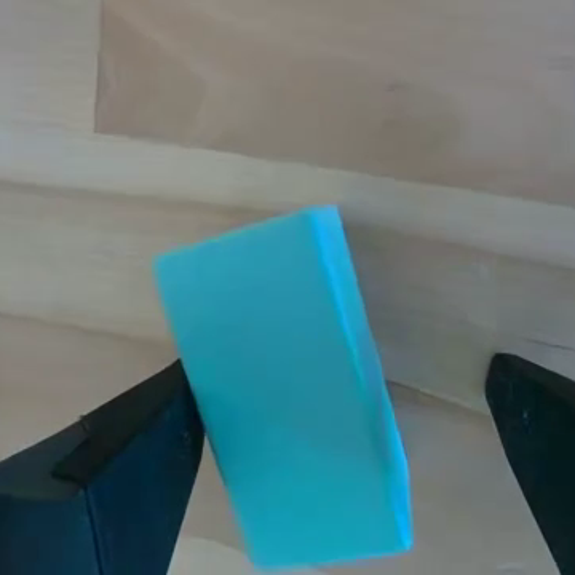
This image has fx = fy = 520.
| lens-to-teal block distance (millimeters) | 85 |
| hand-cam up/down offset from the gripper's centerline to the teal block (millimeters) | up by 25 |
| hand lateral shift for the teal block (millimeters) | left by 16 |
